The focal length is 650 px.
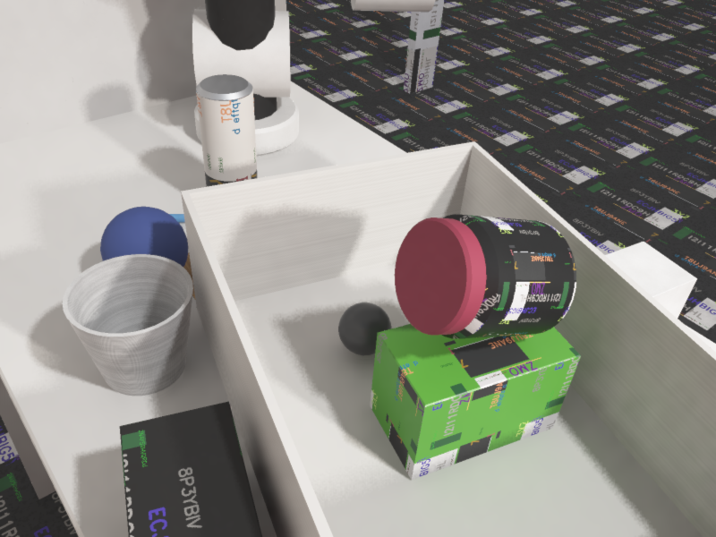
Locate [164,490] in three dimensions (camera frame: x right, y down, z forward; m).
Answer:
(-0.104, 0.119, 0.348)

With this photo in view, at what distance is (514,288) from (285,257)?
24.5cm

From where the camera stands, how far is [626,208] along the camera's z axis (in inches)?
76.58

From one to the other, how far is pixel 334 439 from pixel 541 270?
19.1 cm

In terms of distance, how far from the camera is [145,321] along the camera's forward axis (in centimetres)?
52.4

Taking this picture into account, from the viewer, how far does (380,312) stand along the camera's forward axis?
512 millimetres

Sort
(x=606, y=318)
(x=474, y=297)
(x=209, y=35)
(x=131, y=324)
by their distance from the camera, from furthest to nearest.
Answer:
(x=209, y=35) > (x=131, y=324) > (x=606, y=318) > (x=474, y=297)

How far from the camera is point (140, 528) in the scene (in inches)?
13.04

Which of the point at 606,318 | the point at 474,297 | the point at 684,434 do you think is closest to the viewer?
the point at 474,297

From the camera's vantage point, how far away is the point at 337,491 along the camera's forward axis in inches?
17.00

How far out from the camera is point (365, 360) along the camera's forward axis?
0.525 metres

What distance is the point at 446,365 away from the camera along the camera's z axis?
0.419 meters

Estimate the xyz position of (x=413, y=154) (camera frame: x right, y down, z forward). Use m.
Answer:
(0.048, -0.098, 0.555)

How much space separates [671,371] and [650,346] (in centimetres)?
2.1

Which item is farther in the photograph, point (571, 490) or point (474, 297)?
point (571, 490)

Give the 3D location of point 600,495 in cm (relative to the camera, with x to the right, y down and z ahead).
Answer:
(16.4, 15.4, 44.1)

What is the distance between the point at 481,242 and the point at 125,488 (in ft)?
0.780

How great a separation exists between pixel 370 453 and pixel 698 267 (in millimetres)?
1573

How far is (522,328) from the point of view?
40.3 cm

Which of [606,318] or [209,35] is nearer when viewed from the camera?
[606,318]

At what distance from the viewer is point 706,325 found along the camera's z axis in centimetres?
155.9

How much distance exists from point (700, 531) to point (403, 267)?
259mm

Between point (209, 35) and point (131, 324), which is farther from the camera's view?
point (209, 35)
